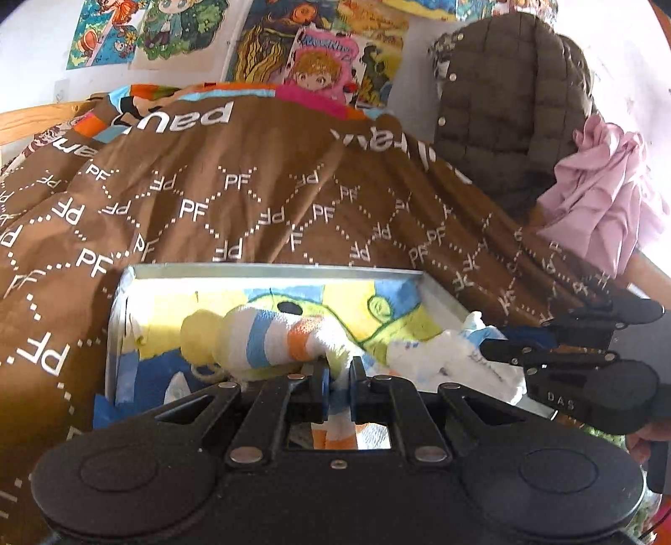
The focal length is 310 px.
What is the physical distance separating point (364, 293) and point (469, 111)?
0.636 meters

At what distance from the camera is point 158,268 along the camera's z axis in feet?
0.797

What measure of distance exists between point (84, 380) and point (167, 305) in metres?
0.112

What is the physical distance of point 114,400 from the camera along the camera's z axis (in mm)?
136

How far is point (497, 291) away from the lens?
0.414m

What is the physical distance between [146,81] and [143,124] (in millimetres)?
499

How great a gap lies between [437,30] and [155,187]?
1076mm

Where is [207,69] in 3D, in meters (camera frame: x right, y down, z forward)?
(-0.381, -0.634, 0.680)

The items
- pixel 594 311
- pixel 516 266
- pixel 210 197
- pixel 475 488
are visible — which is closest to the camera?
pixel 475 488

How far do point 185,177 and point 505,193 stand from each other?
66.7 centimetres

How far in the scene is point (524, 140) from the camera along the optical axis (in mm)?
605

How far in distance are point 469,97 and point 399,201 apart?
46.2cm

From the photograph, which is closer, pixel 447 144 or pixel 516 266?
pixel 516 266

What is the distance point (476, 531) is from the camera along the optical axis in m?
0.037

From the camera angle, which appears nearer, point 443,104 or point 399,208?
point 399,208

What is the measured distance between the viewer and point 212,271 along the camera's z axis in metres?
0.272

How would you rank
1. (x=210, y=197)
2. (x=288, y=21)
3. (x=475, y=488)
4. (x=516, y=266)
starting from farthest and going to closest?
(x=288, y=21) → (x=516, y=266) → (x=210, y=197) → (x=475, y=488)

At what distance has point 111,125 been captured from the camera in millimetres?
469

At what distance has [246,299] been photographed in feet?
0.948

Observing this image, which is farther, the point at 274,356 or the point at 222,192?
the point at 222,192

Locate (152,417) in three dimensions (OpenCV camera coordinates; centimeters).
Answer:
(-5.0, 3.4, 6.8)

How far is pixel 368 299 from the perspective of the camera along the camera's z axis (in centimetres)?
35.8

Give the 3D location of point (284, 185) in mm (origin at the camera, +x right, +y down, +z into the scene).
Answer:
(-74, -138, 395)
